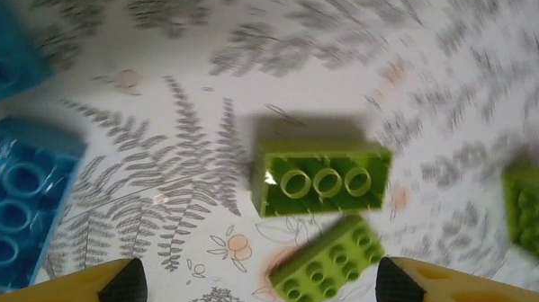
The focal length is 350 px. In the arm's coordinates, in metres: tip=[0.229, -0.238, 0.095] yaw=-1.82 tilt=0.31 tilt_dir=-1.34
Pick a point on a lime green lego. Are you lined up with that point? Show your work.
Lime green lego: pixel (332, 262)
Spot straight below the gripper: (212, 168)
Error right in the image ≈ 0.063 m
Error up in the image ≈ -0.060 m
Image right, in the arm's axes = (cos(yaw), sin(yaw)) = (cos(-1.82), sin(-1.82)) = (-0.247, -0.969)
Image up, in the arm's axes = (-sin(yaw), cos(yaw)) = (0.969, -0.247)
Move = error right × image right + error up × image up = 0.063 × (-0.247, -0.969) + (-0.060) × (0.969, -0.247) = (-0.074, -0.046) m
New position = tip + move = (0.229, -0.238) + (-0.074, -0.046) = (0.155, -0.284) m
Length of the move = √((-0.074)² + (-0.046)²) = 0.087 m
Lined up (within 0.02 m)? 0.087 ≥ 0.02, so no
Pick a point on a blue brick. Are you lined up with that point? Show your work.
Blue brick: pixel (28, 163)
Spot straight below the gripper: (212, 168)
Error right in the image ≈ -0.070 m
Error up in the image ≈ 0.018 m
Image right, in the arm's axes = (cos(yaw), sin(yaw)) = (cos(-1.82), sin(-1.82)) = (-0.247, -0.969)
Image up, in the arm's axes = (-sin(yaw), cos(yaw)) = (0.969, -0.247)
Move = error right × image right + error up × image up = -0.070 × (-0.247, -0.969) + 0.018 × (0.969, -0.247) = (0.035, 0.063) m
New position = tip + move = (0.229, -0.238) + (0.035, 0.063) = (0.264, -0.175) m
Length of the move = √(0.035² + 0.063²) = 0.072 m
Lined up (within 0.02 m)? 0.072 ≥ 0.02, so no
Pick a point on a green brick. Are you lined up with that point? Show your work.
Green brick: pixel (522, 177)
Spot straight below the gripper: (212, 168)
Error right in the image ≈ 0.188 m
Error up in the image ≈ -0.025 m
Image right, in the arm's axes = (cos(yaw), sin(yaw)) = (cos(-1.82), sin(-1.82)) = (-0.247, -0.969)
Image up, in the arm's axes = (-sin(yaw), cos(yaw)) = (0.969, -0.247)
Move = error right × image right + error up × image up = 0.188 × (-0.247, -0.969) + (-0.025) × (0.969, -0.247) = (-0.071, -0.176) m
New position = tip + move = (0.229, -0.238) + (-0.071, -0.176) = (0.158, -0.414) m
Length of the move = √((-0.071)² + (-0.176)²) = 0.190 m
Lined up (within 0.02 m)? 0.190 ≥ 0.02, so no
